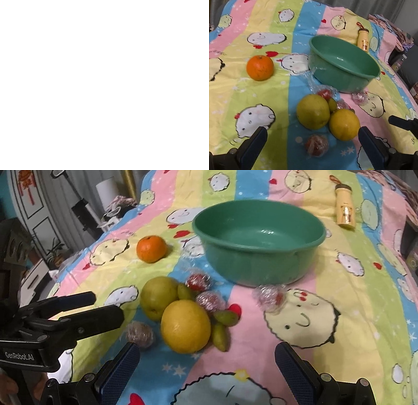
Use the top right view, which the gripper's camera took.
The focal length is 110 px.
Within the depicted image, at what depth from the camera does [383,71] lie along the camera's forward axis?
0.49 meters

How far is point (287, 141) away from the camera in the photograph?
0.15 meters

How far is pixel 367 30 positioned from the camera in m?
0.52

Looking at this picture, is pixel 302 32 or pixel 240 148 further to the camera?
pixel 302 32

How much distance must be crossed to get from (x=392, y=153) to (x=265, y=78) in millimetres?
246

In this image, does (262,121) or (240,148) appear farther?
(262,121)

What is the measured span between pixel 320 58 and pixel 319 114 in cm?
11.5

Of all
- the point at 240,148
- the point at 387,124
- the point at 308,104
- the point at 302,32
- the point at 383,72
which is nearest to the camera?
the point at 240,148

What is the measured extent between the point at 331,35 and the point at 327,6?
0.19 m

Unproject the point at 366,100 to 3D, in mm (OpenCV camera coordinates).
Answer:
(125, 36, 237)

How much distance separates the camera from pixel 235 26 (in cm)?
39.0

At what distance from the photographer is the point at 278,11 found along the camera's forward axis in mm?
439

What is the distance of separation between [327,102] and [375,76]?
12.4cm

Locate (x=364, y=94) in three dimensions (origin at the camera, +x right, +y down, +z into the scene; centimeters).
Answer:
(12.5, 2.1, 24.8)

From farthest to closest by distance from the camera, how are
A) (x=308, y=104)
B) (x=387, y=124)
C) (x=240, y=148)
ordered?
(x=387, y=124)
(x=308, y=104)
(x=240, y=148)

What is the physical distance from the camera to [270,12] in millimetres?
428

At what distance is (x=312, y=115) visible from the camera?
15.5 cm

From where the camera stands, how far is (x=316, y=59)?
23.3cm

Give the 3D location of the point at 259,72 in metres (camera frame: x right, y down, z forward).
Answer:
(-0.111, -0.029, 0.207)

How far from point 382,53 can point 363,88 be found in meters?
0.62

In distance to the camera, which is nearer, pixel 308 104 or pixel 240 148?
pixel 240 148

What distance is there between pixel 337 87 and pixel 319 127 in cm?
10.8

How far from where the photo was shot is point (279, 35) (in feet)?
1.44
